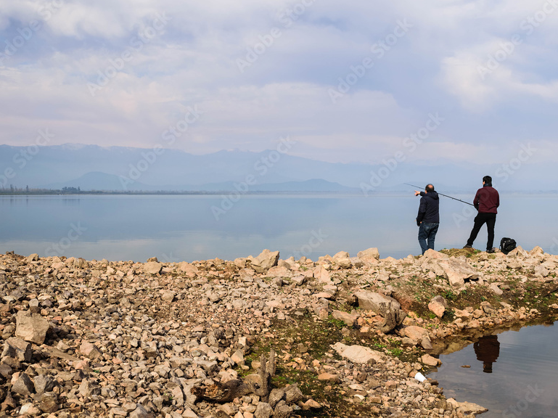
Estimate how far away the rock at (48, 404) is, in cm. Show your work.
Edge pixels: (49, 392), (49, 413)
True size ≈ 28.2 cm
Apparent size = 413 - 392 = 21 px
Focal length ≈ 460 px
Depth = focal length × true size / apparent size = 460 × 28.2 / 21 = 617.7 cm
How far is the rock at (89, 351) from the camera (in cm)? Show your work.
Edge pixels: (80, 345), (100, 355)
True size ≈ 37.4 cm
Apparent size = √((100 - 80)² + (355 - 345)²) = 22 px
Depth = focal length × true size / apparent size = 460 × 37.4 / 22 = 782.0 cm
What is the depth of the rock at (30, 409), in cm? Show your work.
Edge pixels: (19, 410), (40, 412)
True size ≈ 27.7 cm
Apparent size = √((40 - 19)² + (412 - 410)²) = 21 px
Depth = focal length × true size / apparent size = 460 × 27.7 / 21 = 606.8 cm
